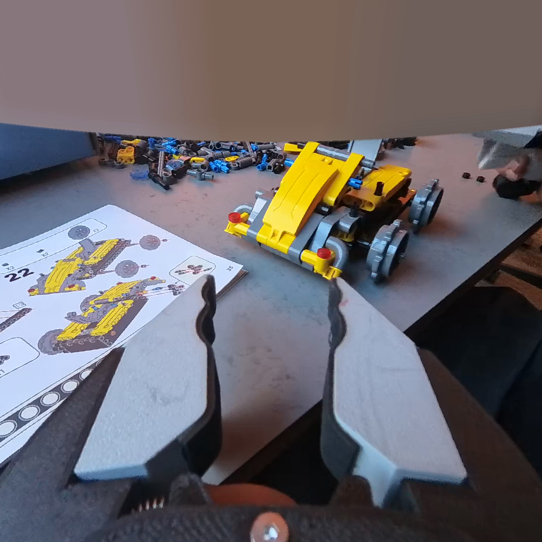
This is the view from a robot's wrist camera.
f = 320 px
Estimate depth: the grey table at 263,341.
It's about 16.8 cm away.
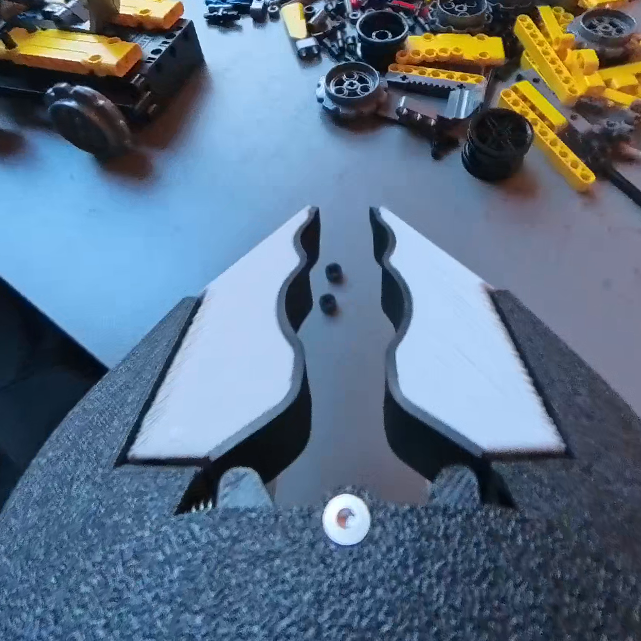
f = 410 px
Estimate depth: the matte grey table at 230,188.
It's about 20.7 cm away.
